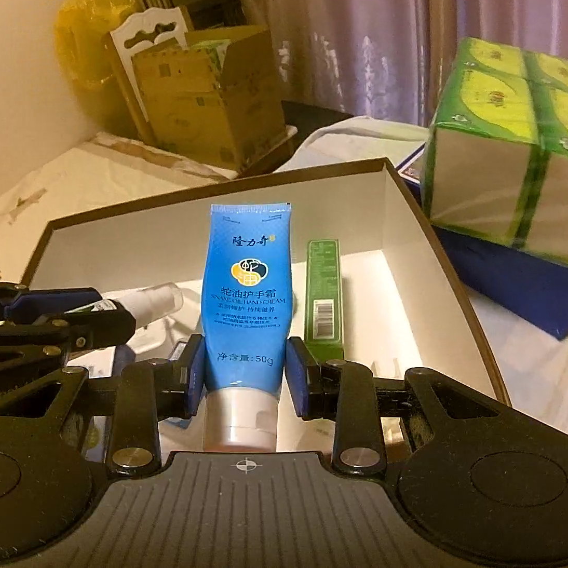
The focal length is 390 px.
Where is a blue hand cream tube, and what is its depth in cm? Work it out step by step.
Position in the image: (247, 281)
Edge pixels: (202, 327), (289, 327)
Apparent size = 289 − 202 = 87 px
True size ≈ 3.3 cm
Distance from the camera = focal length × true size ÷ apparent size = 390 × 3.3 ÷ 87 = 14.8 cm
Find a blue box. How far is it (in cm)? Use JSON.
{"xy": [542, 292], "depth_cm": 26.9}
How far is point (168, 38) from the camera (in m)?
1.28
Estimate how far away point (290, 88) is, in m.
1.74
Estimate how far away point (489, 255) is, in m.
0.30
